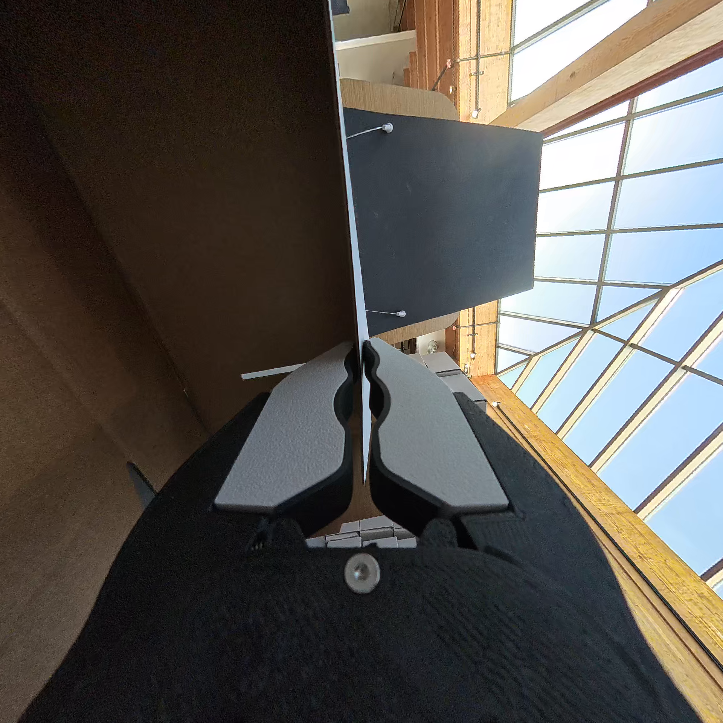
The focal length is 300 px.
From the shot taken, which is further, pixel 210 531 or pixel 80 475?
pixel 80 475

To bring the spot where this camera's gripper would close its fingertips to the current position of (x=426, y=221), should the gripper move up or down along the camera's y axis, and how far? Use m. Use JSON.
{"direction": "up", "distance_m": 0.208}

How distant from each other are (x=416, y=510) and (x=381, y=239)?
41.9 cm

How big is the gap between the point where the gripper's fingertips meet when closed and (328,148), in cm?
8.0

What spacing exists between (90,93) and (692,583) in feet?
17.482

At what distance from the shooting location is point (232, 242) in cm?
13.2

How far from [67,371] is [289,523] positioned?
0.317 feet

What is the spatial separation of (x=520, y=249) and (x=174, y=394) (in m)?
0.652

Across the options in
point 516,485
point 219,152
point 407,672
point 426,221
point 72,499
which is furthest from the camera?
point 426,221

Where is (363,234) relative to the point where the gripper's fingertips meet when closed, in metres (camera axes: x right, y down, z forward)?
(0.003, -0.166, 0.270)

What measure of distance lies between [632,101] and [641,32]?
357.1 centimetres

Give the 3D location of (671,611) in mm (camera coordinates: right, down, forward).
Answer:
(3055, 2458, 2984)

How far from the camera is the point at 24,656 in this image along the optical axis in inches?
3.09

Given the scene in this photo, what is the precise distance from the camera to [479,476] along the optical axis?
70mm

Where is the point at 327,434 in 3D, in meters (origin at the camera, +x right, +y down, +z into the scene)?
(-0.009, 0.019, 0.081)

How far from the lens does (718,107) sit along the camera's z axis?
3730mm

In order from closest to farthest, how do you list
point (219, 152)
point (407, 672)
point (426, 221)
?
point (407, 672) → point (219, 152) → point (426, 221)

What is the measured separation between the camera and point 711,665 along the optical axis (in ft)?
8.597

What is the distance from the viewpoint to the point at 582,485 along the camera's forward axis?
4413 mm

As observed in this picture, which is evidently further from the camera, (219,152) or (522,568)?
(219,152)

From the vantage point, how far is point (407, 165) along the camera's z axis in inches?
16.79

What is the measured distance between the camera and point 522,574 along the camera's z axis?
50mm

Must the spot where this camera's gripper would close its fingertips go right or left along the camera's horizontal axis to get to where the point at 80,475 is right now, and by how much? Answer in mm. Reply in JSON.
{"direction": "left", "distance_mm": 93}

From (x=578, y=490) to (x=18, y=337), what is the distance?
561.1cm

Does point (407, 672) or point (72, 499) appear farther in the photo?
point (72, 499)

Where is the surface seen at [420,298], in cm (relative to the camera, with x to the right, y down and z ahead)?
(9.5, -10.2, 49.5)

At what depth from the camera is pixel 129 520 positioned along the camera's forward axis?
117 mm
